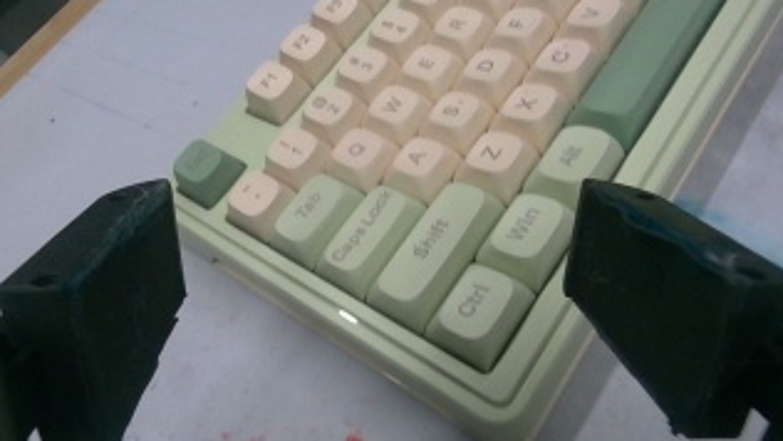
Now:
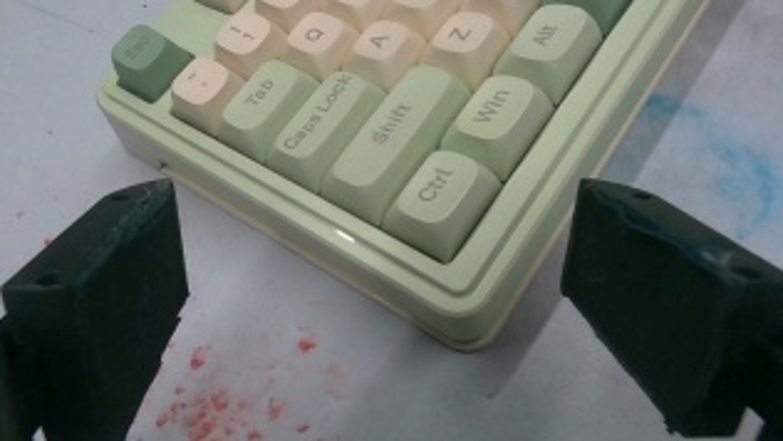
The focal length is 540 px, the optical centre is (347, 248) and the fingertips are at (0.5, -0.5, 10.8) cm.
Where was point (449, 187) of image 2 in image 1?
[487, 302]
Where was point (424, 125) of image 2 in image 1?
[462, 241]
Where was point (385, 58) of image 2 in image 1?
[423, 174]
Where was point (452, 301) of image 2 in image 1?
[491, 409]
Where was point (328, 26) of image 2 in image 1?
[369, 141]
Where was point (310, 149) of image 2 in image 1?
[357, 262]
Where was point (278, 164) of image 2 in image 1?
[326, 272]
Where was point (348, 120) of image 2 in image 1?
[390, 233]
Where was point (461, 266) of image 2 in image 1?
[499, 377]
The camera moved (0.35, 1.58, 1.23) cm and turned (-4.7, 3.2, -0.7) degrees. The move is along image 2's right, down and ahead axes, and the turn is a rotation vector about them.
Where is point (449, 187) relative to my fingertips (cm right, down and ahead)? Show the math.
Same point in image 1: (487, 302)
Lens distortion: small
With the camera's turn undone = (487, 302) rotated by (4.7, -3.2, 0.7) degrees = (454, 259)
Parallax in y = 259 − 187 = 72 px
Pixels from centre = 259 − 248 = 11 px
Depth = (focal length × move down − pixels from centre × move ahead) ÷ parallax = (540 × 1.58 − 11 × 1.23) ÷ 72 = (853.2 − 13.53) ÷ 72 = 839.67 ÷ 72 = 11.7 cm
Right of the camera = (x − centre x) × depth ÷ focal length = (449 − 347) × 11.7 ÷ 540 = 2.2 cm
Down from the camera = (y − centre y) × depth ÷ focal length = (187 − 248) × 11.7 ÷ 540 = -1.3 cm
Offset = (right, down, depth) − fingertips = (2.2, -1.3, 11.7) − (0.5, -0.5, 10.8) = (1.7, -0.8, 0.9) cm
Between the fingers? maybe
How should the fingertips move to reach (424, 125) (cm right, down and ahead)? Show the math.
Same point in image 1: (462, 241)
Lens distortion: small
With the camera's turn undone = (462, 241) rotated by (4.7, -3.2, 0.7) degrees = (432, 198)
Parallax in y = 198 − 125 = 73 px
Pixels from centre = 198 − 248 = -50 px
Depth = (focal length × move down − pixels from centre × move ahead) ÷ parallax = (540 × 1.58 − (-50) × 1.23) ÷ 73 = (853.2 − (-61.5)) ÷ 73 = 914.7 ÷ 73 = 12.5 cm
Right of the camera = (x − centre x) × depth ÷ focal length = (424 − 347) × 12.5 ÷ 540 = 1.8 cm
Down from the camera = (y − centre y) × depth ÷ focal length = (125 − 248) × 12.5 ÷ 540 = -2.8 cm
Offset = (right, down, depth) − fingertips = (1.8, -2.8, 12.5) − (0.5, -0.5, 10.8) = (1.3, -2.3, 1.7) cm
Between the fingers? no
